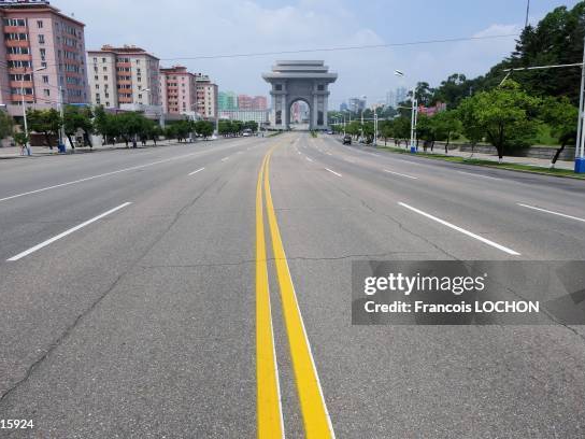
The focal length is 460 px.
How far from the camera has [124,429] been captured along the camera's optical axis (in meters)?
2.88

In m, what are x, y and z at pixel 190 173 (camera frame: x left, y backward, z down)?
(4.76, -21.52, -2.14)

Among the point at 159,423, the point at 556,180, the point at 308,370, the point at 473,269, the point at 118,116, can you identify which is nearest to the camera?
the point at 159,423

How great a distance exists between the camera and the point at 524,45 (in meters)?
78.5

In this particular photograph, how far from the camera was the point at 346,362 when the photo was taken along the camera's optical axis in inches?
144

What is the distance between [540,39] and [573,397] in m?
88.4

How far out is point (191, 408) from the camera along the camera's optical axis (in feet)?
10.1

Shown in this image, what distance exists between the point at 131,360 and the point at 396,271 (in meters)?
3.57

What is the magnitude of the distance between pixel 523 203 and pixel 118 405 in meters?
12.6

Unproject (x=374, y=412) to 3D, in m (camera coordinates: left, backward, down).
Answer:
(-0.54, -3.03, 1.27)

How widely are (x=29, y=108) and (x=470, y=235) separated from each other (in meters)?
74.7

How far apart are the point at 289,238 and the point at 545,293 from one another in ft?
13.3

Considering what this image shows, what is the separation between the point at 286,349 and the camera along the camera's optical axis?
3.86m

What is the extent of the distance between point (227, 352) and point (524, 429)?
2209 millimetres

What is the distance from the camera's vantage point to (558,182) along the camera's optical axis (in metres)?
20.9

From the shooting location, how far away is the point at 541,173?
25610mm

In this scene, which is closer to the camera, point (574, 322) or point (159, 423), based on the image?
point (159, 423)

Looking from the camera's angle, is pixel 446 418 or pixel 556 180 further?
pixel 556 180

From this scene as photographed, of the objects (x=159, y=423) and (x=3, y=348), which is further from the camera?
(x=3, y=348)

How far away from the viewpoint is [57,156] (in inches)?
1773

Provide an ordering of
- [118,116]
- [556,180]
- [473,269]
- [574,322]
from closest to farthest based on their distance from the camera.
[574,322]
[473,269]
[556,180]
[118,116]

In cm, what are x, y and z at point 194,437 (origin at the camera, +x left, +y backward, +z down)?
(60, -281, 133)

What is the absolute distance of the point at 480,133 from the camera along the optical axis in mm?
33782
